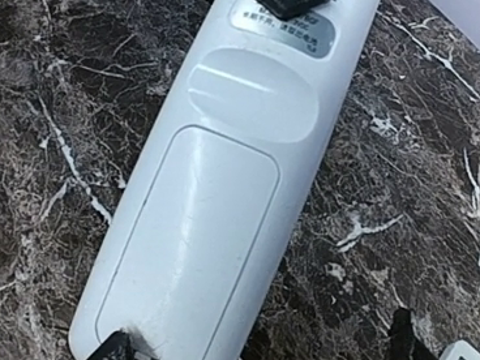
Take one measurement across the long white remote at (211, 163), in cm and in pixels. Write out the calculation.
Real size: about 4.2 cm
Opposite edges: (149, 138), (303, 201)
Apparent size = sqrt((303 - 149)^2 + (201 - 138)^2) = 166 px
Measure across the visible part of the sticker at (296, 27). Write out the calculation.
Real size: about 2.7 cm
Opposite edges: (236, 5), (333, 41)
Apparent size = sqrt((333 - 236)^2 + (41 - 5)^2) = 103 px
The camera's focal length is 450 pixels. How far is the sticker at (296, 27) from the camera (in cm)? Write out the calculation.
Depth = focal length * real size / apparent size = 450 * 2.7 / 103 = 11.8 cm
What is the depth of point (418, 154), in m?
0.401
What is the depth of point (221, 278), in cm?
10.0
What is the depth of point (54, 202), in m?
0.291
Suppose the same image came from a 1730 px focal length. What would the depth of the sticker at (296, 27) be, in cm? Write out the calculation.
Depth = focal length * real size / apparent size = 1730 * 2.7 / 103 = 45.3 cm
